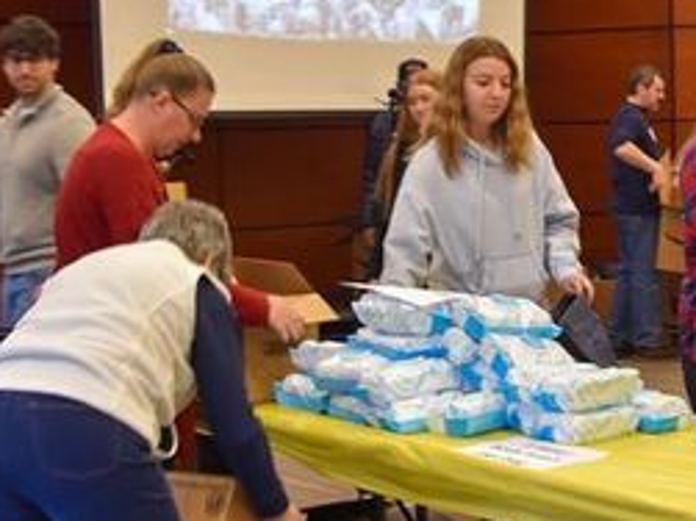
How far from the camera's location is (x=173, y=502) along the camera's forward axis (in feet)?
8.21

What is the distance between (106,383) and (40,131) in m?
2.24

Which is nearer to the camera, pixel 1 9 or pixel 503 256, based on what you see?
pixel 503 256

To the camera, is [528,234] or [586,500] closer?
[586,500]

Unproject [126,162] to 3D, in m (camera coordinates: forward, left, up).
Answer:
(3.18, 0.45, 0.21)

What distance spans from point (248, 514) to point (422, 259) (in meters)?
0.83

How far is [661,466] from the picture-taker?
7.73ft

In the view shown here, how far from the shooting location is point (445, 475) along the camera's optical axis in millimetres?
2559

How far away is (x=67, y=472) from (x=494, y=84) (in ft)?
4.59

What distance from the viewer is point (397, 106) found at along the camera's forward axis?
6.30m

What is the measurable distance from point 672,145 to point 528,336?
6240 mm

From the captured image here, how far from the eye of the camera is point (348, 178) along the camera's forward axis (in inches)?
344

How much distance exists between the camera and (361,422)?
2.85 metres

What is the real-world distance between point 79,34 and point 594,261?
3244 millimetres

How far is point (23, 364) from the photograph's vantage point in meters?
2.44

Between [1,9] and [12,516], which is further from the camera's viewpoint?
[1,9]

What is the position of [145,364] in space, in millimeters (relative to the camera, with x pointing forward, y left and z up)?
(2453, 316, -163)

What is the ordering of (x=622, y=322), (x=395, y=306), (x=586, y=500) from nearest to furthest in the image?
(x=586, y=500) < (x=395, y=306) < (x=622, y=322)

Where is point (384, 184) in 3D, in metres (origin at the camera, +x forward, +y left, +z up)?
(5.27, -0.13, 0.27)

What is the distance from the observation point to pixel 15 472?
2.43 meters

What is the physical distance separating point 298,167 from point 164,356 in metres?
6.12

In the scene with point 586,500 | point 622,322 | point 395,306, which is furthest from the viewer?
point 622,322

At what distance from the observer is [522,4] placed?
325 inches
